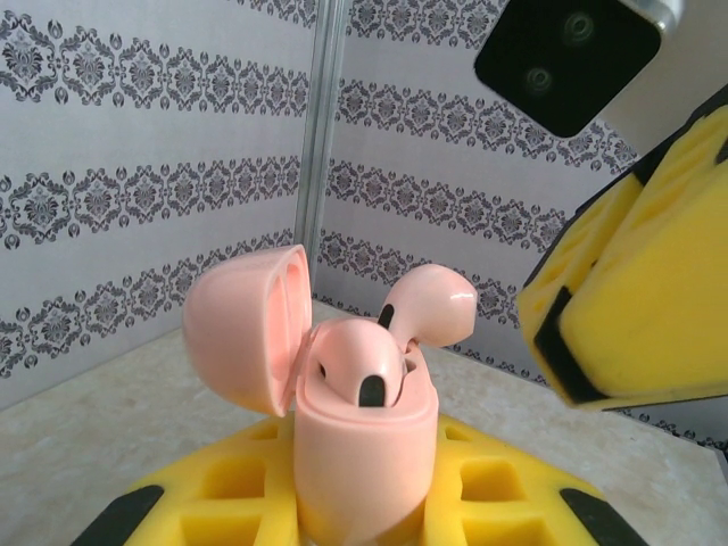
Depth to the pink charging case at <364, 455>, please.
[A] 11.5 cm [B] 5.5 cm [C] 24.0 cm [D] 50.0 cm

[B]

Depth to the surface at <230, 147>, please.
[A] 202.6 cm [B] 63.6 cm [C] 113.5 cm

[B]

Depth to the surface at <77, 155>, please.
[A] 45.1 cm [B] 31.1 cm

[A]

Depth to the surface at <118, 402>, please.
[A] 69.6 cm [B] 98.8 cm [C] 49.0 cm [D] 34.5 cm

[C]

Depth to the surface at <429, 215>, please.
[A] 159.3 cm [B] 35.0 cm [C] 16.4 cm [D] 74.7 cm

[D]

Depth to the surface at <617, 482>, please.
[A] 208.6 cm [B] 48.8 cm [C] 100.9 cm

[B]

